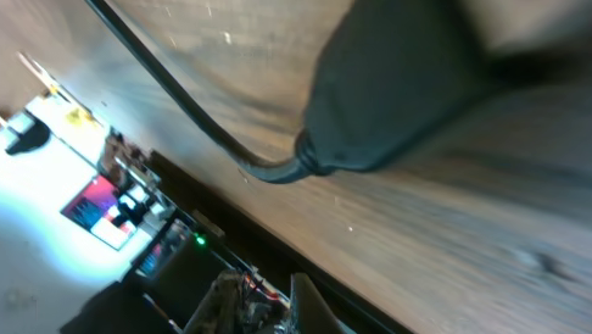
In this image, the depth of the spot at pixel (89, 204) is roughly two hundred ninety-eight centimetres.
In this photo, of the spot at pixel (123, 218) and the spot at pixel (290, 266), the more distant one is the spot at pixel (123, 218).
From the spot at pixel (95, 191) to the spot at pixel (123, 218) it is thirty centimetres.
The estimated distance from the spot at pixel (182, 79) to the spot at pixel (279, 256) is eighteen centimetres.
